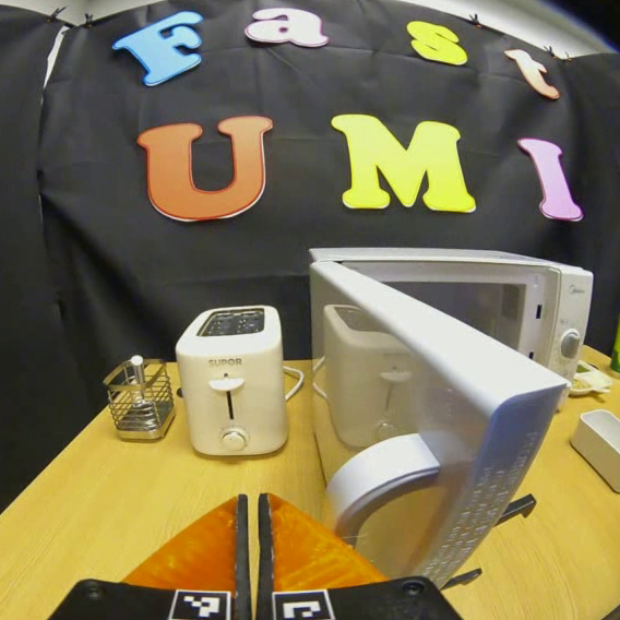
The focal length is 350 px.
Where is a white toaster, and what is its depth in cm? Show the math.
Location: (233, 337)
Edges: (180, 385), (281, 378)
Apparent size = √((281 - 180)² + (385 - 378)²) = 101 px
Actual size ≈ 10.6 cm
Distance = focal length × actual size / apparent size = 350 × 10.6 / 101 = 36.7 cm
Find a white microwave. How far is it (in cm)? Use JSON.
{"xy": [513, 294], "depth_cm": 38.4}
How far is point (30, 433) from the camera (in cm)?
60.3
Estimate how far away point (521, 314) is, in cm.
37.1
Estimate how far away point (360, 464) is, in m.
0.120
